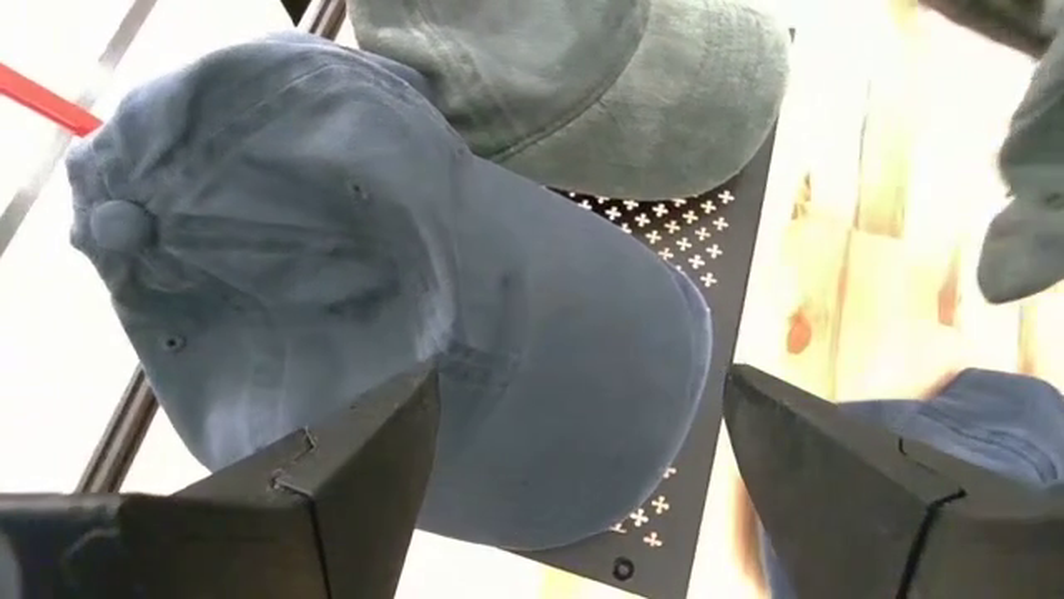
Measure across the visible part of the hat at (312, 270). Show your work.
Real size ≈ 21.4 cm
Edges: (112, 120), (629, 509)
Size in the image = √((629 - 112)² + (509 - 120)²) = 647 px
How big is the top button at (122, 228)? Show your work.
Real size ≈ 1.4 cm
Edges: (122, 202), (122, 252)
Size in the image = 252 - 202 = 50 px
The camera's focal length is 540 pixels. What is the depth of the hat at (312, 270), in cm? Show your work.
Depth = focal length · real size / size in the image = 540 · 21.4 / 647 = 17.9 cm
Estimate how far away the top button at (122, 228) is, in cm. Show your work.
Depth = focal length · real size / size in the image = 540 · 1.4 / 50 = 15.1 cm
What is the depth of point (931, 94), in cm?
46.7
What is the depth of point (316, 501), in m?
0.058
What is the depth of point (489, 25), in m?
0.235
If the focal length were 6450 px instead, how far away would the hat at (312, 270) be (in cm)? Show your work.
Depth = focal length · real size / size in the image = 6450 · 21.4 / 647 = 213.3 cm
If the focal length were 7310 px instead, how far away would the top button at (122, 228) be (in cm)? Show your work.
Depth = focal length · real size / size in the image = 7310 · 1.4 / 50 = 204.7 cm
